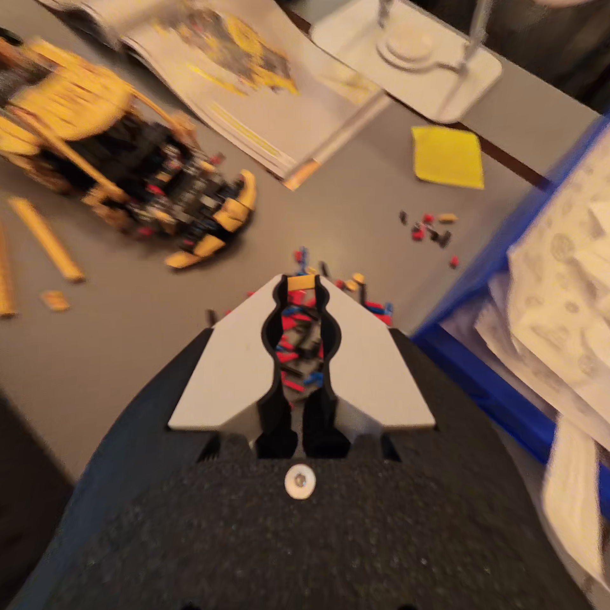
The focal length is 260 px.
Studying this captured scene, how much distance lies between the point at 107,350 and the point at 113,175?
0.14m

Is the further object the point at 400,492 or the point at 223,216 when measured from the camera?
the point at 223,216

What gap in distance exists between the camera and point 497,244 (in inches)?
7.70

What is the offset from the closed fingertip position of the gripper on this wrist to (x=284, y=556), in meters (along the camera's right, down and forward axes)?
(-0.002, 0.055, -0.111)

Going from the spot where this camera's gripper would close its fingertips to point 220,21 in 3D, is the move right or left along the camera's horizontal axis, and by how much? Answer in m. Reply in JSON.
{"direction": "left", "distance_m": 0.098}

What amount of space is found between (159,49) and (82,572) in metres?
0.41

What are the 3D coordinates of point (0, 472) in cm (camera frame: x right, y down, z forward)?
(-19.5, 10.8, 16.4)

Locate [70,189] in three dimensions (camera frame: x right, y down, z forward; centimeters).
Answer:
(-22.8, -11.2, 24.9)

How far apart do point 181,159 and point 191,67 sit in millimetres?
134

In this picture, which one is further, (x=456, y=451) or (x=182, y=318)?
(x=182, y=318)

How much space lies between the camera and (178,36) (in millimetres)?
281

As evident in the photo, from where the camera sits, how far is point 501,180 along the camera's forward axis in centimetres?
29.2

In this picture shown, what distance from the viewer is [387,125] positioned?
30.5 cm

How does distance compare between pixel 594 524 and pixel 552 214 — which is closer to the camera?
pixel 594 524

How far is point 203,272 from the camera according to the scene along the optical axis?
0.23 m

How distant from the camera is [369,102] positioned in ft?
1.02

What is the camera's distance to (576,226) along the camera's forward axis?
0.17m

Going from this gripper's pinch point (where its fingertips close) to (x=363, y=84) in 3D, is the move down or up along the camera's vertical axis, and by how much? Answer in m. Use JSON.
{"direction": "up", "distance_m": 0.261}

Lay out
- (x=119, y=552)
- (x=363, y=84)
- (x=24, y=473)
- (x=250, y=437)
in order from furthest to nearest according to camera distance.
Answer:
(x=363, y=84), (x=24, y=473), (x=250, y=437), (x=119, y=552)

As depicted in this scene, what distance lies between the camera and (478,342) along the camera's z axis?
18.9 centimetres

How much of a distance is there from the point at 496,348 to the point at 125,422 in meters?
0.21

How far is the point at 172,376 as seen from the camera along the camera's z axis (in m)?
0.08

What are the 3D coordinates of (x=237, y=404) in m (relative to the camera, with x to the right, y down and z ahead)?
(-0.018, 0.027, 0.068)

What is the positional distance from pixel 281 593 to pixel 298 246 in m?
0.23

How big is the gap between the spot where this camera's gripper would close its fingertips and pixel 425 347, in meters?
0.11

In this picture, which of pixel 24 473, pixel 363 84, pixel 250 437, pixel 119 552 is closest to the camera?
pixel 119 552

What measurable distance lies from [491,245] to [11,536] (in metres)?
0.40
